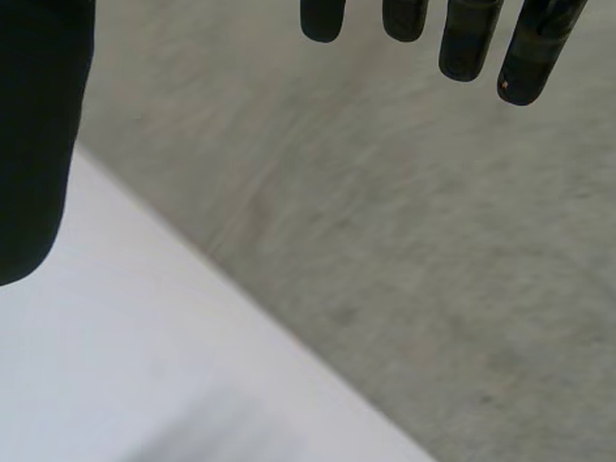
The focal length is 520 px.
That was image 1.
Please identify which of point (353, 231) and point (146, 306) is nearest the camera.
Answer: point (146, 306)
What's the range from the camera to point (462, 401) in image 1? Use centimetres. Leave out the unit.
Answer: 65.3
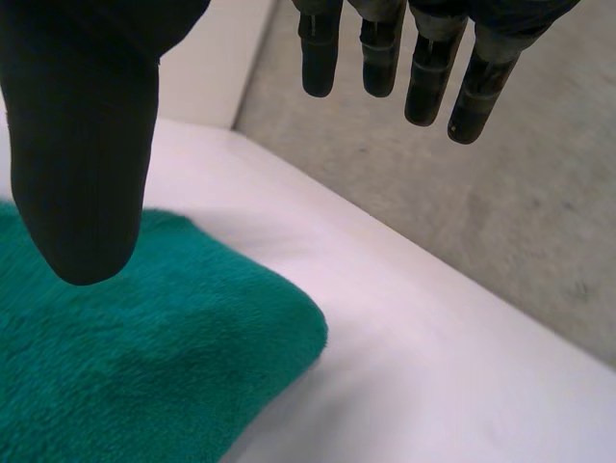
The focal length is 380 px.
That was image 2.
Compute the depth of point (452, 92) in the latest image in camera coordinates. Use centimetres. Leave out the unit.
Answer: 62.3
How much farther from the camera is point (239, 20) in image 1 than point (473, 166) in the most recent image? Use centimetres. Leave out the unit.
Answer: 9.5
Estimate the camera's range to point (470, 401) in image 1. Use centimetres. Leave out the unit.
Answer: 65.0
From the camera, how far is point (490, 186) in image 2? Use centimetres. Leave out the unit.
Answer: 59.6
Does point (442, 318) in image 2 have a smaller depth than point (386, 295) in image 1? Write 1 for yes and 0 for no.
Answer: 1
